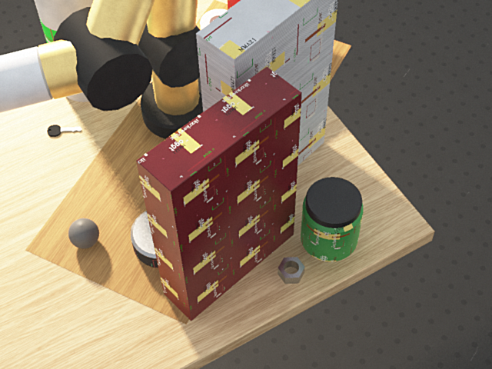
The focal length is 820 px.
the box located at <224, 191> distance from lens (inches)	36.8
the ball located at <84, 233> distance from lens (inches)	44.6
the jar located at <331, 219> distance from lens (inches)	42.0
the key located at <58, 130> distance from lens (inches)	50.6
